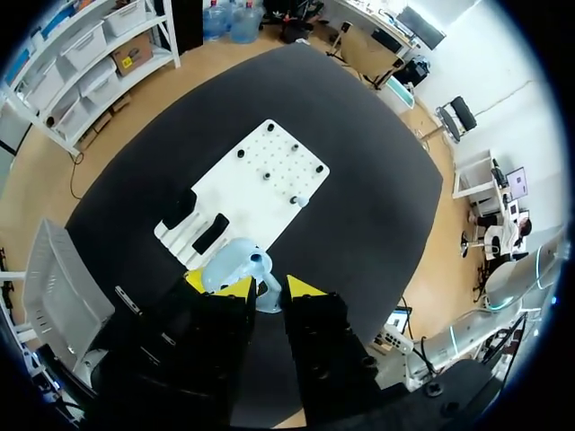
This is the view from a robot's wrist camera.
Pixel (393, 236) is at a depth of 36.6 cm.
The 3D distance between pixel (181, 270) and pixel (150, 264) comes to 5.8 cm.
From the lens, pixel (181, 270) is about 26.9 cm away.
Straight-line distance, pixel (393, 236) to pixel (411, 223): 8.6 cm.
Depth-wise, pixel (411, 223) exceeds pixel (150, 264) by 13.0 cm.
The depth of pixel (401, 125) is 45.3 cm.
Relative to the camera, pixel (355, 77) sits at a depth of 45.1 cm.
